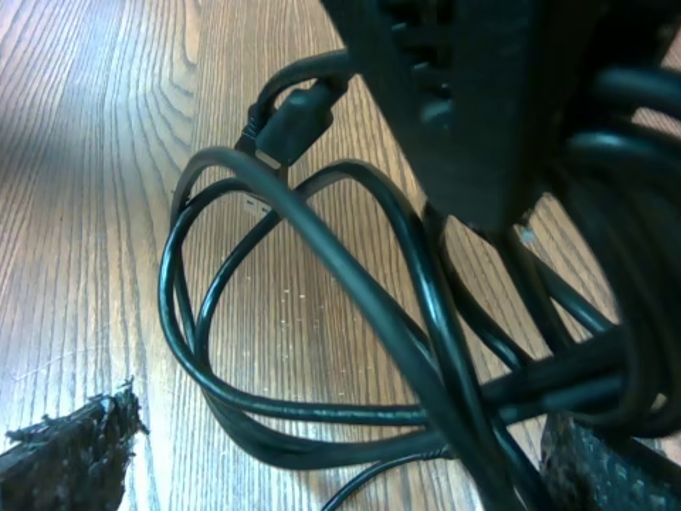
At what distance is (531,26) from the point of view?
0.037 metres

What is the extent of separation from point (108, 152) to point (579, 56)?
0.392 meters

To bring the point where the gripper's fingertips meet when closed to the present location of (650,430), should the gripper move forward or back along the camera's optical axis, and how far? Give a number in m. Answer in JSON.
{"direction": "back", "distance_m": 0.027}

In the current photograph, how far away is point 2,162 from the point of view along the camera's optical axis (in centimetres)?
37.2

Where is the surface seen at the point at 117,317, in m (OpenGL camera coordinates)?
(-0.142, -0.039, -0.292)

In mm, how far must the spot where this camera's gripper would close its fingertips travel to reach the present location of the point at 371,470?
159

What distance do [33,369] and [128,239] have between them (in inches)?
3.92

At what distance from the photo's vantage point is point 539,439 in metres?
0.237

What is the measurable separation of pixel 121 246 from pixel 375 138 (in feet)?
0.657

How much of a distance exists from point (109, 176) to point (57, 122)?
0.091m

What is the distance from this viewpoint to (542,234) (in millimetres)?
300

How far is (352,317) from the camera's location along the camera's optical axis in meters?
0.280

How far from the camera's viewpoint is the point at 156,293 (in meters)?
0.298

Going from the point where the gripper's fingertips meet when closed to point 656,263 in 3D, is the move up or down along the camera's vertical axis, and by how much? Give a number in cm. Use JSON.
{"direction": "up", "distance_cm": 3.4}

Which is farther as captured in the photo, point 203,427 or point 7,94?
point 7,94

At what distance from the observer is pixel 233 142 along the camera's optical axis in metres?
0.363

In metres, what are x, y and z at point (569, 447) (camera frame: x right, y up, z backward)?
(0.043, -0.036, -0.085)

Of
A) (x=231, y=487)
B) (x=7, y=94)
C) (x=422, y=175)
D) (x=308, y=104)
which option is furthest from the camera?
(x=7, y=94)

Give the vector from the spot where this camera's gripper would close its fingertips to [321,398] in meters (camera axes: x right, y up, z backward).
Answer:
(-0.011, -0.045, -0.162)

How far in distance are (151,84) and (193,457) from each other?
0.320 meters

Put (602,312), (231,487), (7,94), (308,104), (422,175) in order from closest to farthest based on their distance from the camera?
(422,175), (308,104), (231,487), (602,312), (7,94)

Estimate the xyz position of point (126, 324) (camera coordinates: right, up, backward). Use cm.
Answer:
(-13.4, -4.3, -28.9)

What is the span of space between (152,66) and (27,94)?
11.4cm

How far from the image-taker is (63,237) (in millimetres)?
327

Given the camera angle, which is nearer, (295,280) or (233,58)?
(295,280)

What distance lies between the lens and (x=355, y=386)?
0.847ft

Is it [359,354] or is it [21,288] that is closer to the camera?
[359,354]
